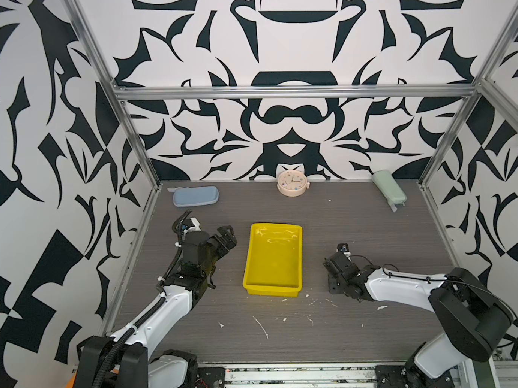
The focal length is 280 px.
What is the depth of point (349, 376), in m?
0.77
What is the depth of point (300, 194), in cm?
118.7
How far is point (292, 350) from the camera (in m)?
0.81
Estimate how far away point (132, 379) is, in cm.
41.4
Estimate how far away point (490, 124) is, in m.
0.89
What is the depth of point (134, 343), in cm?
44.1
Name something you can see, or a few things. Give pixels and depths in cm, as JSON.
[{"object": "yellow plastic bin", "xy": [272, 263], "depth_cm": 97.8}, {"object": "blue-grey zipper pouch", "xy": [182, 196], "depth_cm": 115.2}, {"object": "aluminium base rail", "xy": [348, 383], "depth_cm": 76.3}, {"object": "beige round alarm clock", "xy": [292, 183], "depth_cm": 119.9}]
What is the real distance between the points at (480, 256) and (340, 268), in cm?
55.4
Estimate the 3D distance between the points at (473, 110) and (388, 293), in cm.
77.7
